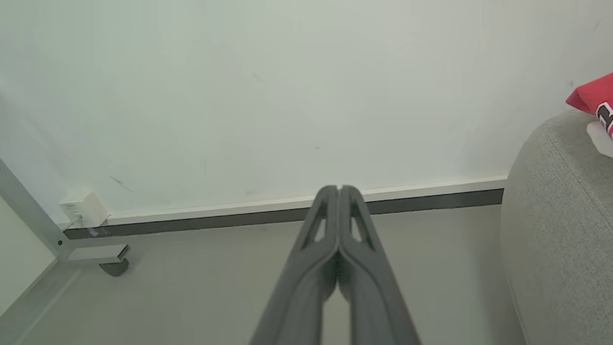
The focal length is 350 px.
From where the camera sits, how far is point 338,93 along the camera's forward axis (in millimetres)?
658

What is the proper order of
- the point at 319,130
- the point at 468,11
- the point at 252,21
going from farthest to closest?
the point at 319,130, the point at 252,21, the point at 468,11

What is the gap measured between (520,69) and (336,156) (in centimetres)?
37.9

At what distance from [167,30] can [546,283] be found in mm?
703

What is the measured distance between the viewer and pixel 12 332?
0.798 metres

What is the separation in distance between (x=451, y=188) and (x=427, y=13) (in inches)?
13.74

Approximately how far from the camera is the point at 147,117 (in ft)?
2.597

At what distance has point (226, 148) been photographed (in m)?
0.795

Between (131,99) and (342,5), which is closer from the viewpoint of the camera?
(342,5)

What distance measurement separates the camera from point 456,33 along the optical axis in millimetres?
547

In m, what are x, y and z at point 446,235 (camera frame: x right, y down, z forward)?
(0.288, 0.129, 0.692)

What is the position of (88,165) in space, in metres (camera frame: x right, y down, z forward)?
(-0.545, -0.018, 0.924)

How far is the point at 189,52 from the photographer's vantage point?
2.236 feet

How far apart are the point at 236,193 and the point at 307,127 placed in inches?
10.58

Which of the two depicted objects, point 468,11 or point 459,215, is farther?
point 459,215

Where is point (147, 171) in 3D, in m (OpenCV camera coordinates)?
(-0.387, -0.002, 0.892)

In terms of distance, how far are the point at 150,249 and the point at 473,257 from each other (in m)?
0.802

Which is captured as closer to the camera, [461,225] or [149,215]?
[461,225]

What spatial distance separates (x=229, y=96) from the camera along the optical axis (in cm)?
71.6

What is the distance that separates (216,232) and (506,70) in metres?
0.765

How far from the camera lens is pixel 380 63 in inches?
23.82

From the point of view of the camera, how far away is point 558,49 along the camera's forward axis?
1.707 feet

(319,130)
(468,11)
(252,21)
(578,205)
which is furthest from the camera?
(319,130)
